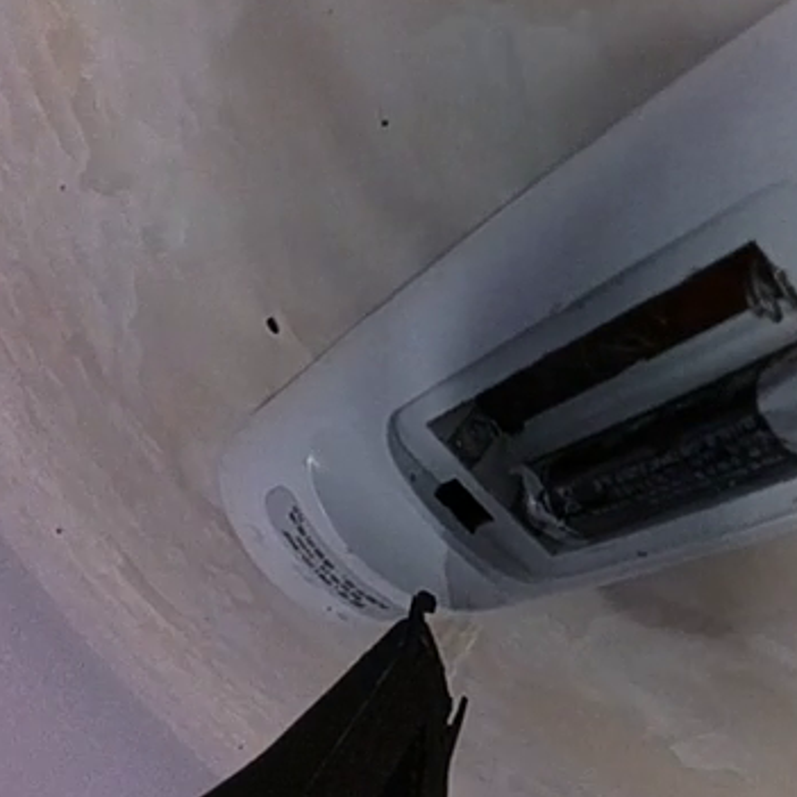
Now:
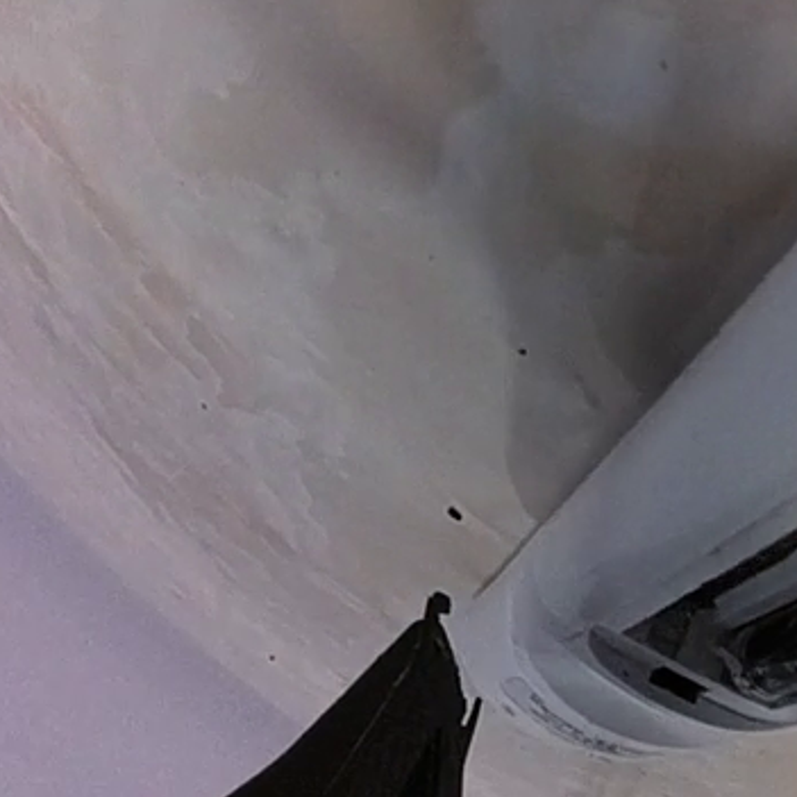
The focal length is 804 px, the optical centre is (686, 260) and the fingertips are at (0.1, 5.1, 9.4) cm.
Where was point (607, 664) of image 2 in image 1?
[398, 461]
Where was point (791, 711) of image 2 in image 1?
[575, 559]
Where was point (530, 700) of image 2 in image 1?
[288, 518]
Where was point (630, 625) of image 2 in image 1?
[441, 412]
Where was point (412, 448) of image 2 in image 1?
[252, 239]
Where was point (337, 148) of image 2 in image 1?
out of view
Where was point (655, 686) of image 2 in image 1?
[438, 502]
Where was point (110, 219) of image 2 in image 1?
out of view
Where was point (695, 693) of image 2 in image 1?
[477, 522]
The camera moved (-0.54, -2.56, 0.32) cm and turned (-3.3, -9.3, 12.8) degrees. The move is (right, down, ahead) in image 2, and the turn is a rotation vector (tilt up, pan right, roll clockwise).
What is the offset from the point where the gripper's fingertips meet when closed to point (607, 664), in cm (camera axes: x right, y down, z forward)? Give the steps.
Same point in image 1: (398, 461)
Lens distortion: too large to triangulate
Estimated depth ~ 8.9 cm
Right of the camera ~ -1.0 cm
Down from the camera ~ 4.9 cm
From the fingertips = (right, down, depth) - fingertips = (-1.0, 4.9, 8.9) - (0.1, 5.1, 9.4) = (-1.1, -0.2, -0.5) cm
Between the fingers? yes
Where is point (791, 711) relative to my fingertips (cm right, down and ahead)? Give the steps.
Same point in image 1: (575, 559)
Lens distortion: too large to triangulate
Estimated depth ~ 8.6 cm
Right of the camera ~ 1.3 cm
Down from the camera ~ 5.5 cm
From the fingertips = (right, down, depth) - fingertips = (1.3, 5.5, 8.6) - (0.1, 5.1, 9.4) = (1.2, 0.4, -0.8) cm
Between the fingers? yes
